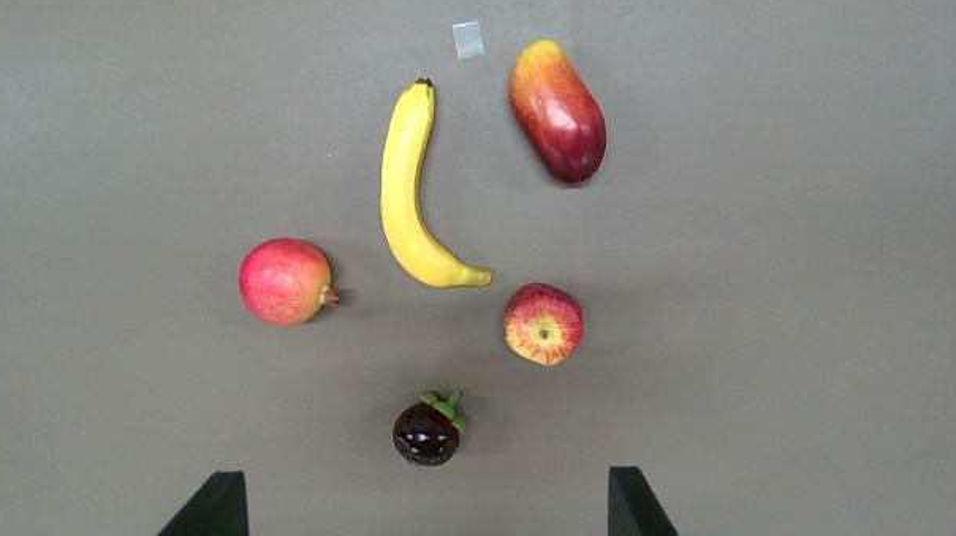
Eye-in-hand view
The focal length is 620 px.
Left or right: which lateral move takes the gripper away from the elongated red-yellow fruit at [557, 114]?
Answer:
Left
so is the banana within 200 millimeters of the fingertips in a straight line or what?
Answer:
No
which way to slide the apple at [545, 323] so it lines up with the gripper, left or right in the photo?
Answer:
Left
In which vertical direction, as seen in the image, should the gripper move to get closer to the elongated red-yellow fruit at [557, 114]?
Answer:
Up
